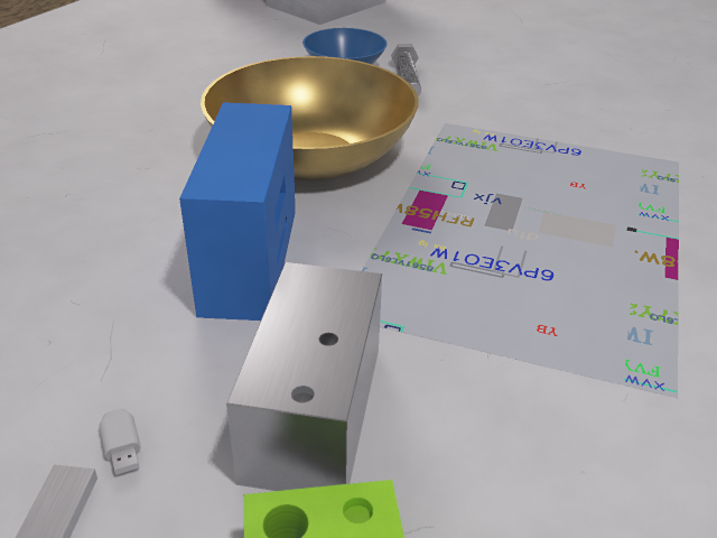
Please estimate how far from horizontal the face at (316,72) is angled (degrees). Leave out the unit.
65
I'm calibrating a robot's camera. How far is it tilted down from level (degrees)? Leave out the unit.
37
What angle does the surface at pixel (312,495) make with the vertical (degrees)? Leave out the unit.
90
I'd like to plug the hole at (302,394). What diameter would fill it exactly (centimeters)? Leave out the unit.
1.1
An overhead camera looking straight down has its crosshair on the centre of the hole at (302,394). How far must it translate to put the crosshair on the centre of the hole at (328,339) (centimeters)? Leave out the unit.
4.0
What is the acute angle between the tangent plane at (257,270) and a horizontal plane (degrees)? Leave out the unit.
90
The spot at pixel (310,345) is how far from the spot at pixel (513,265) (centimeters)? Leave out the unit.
21.1
